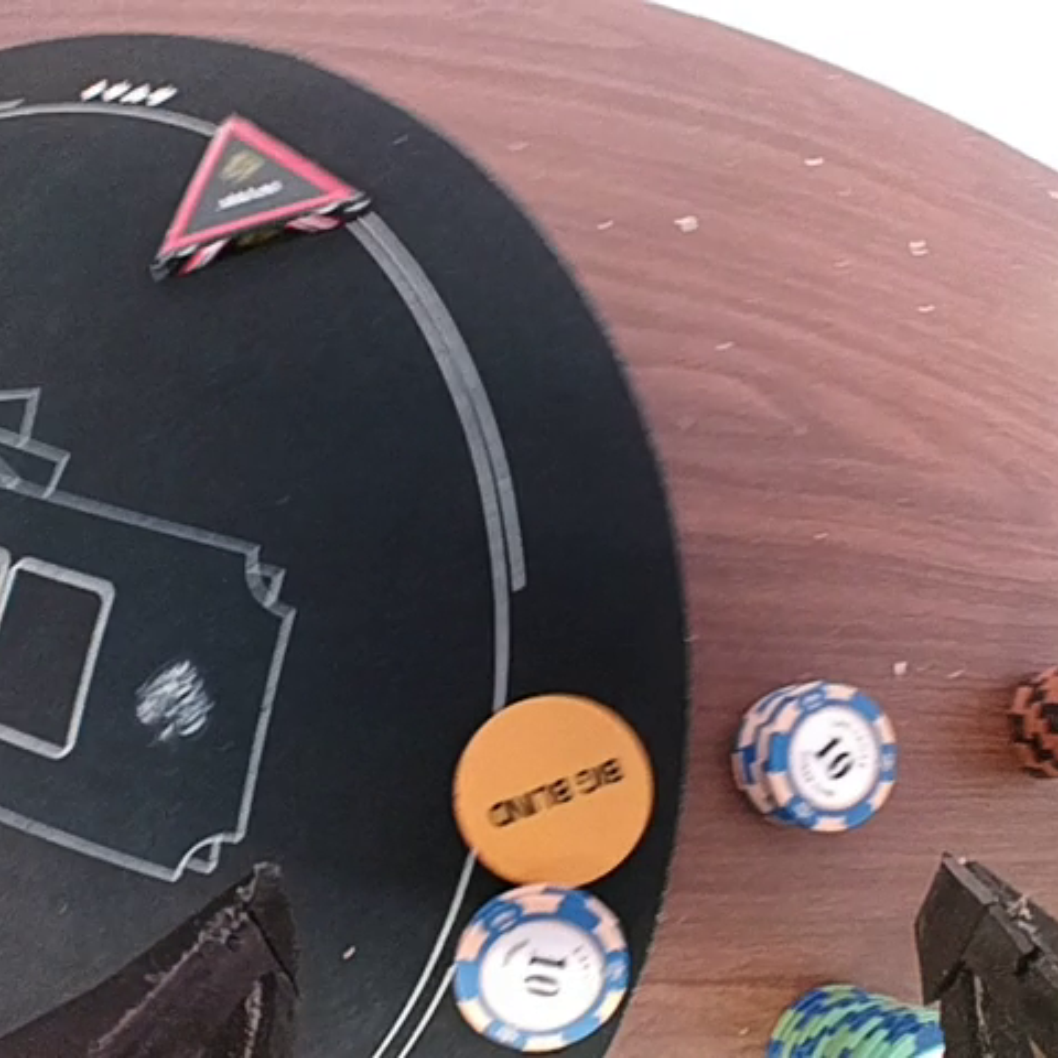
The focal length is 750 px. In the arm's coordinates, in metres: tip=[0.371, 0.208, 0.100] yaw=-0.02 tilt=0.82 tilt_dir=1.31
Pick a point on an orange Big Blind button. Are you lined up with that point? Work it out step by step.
Orange Big Blind button: pixel (556, 770)
Going straight down, the gripper lands at: (531, 873)
Offset right in the picture ≈ 0.006 m
Offset up in the picture ≈ 0.025 m
Picture right, in the arm's axes = (cos(yaw), sin(yaw)) = (cos(-0.02), sin(-0.02)) = (1.000, -0.020)
Picture up, in the arm's axes = (-sin(yaw), cos(yaw)) = (0.020, 1.000)
Move = offset right × picture right + offset up × picture up = 0.006 × (1.000, -0.020) + 0.025 × (0.020, 1.000) = (0.007, 0.025) m
New position = tip + move = (0.371, 0.208) + (0.007, 0.025) = (0.378, 0.233) m
Distance to move = √(0.007² + 0.025²) = 0.026 m
Lined up (within 0.02 m)? 0.026 ≥ 0.02, so no
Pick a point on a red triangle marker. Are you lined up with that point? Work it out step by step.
Red triangle marker: pixel (256, 188)
Going straight down, the gripper lands at: (531, 873)
Offset right in the picture ≈ -0.096 m
Offset up in the picture ≈ 0.192 m
Picture right, in the arm's axes = (cos(yaw), sin(yaw)) = (cos(-0.02), sin(-0.02)) = (1.000, -0.020)
Picture up, in the arm's axes = (-sin(yaw), cos(yaw)) = (0.020, 1.000)
Move = offset right × picture right + offset up × picture up = -0.096 × (1.000, -0.020) + 0.192 × (0.020, 1.000) = (-0.092, 0.194) m
New position = tip + move = (0.371, 0.208) + (-0.092, 0.194) = (0.279, 0.402) m
Distance to move = √((-0.092)² + 0.194²) = 0.215 m
Lined up (within 0.02 m)? 0.215 ≥ 0.02, so no
